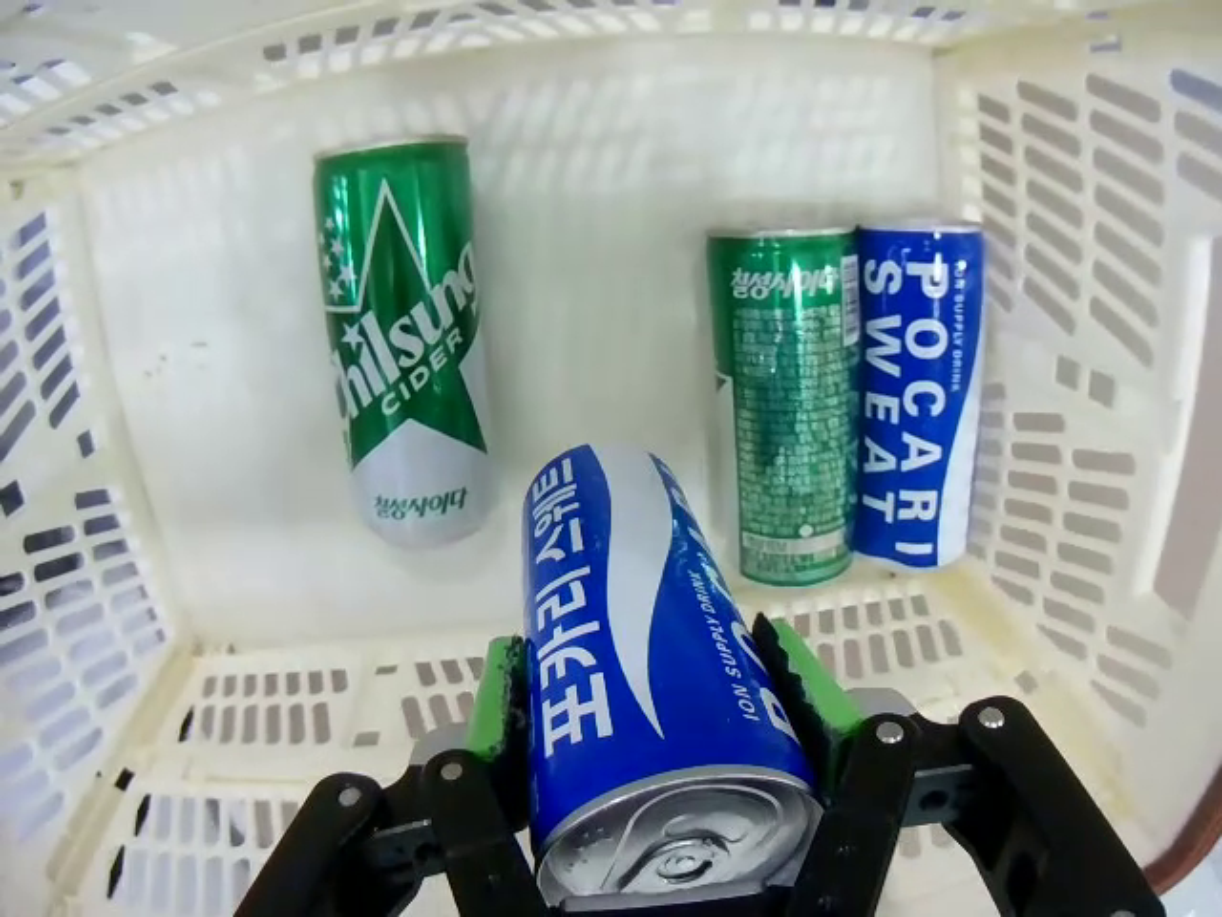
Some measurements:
Before I do anything, I need to know how wide the green star-printed can is. Report lengths in meters. Number only.
0.049
